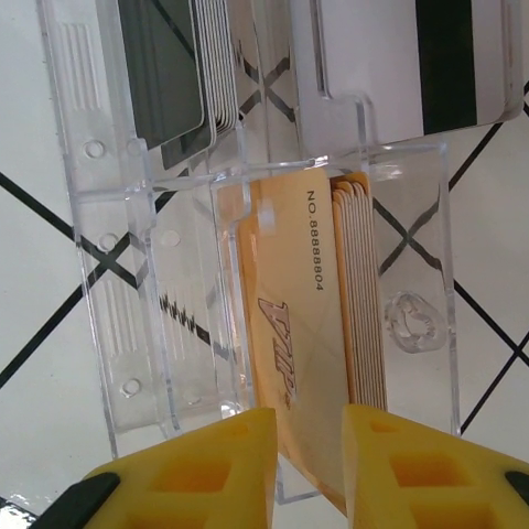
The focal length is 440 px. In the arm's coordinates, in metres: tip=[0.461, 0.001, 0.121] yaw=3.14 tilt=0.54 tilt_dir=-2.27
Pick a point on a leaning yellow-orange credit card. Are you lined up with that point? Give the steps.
Leaning yellow-orange credit card: pixel (280, 319)
Where the gripper would land: (255, 371)
Error right in the image: about 0.005 m
Error up in the image: about 0.018 m
Image right, in the arm's axes = (cos(yaw), sin(yaw)) = (cos(3.14), sin(3.14)) = (-1.000, 0.002)
Image up, in the arm's axes = (-sin(yaw), cos(yaw)) = (-0.002, -1.000)
Move = error right * image right + error up * image up = 0.005 * (-1.000, 0.002) + 0.018 * (-0.002, -1.000) = (-0.005, -0.018) m
New position = tip + move = (0.461, 0.001) + (-0.005, -0.018) = (0.456, -0.017) m
Length of the move = sqrt((-0.005)^2 + (-0.018)^2) = 0.019 m
Lined up (within 0.02 m)? 0.019 < 0.02, so yes
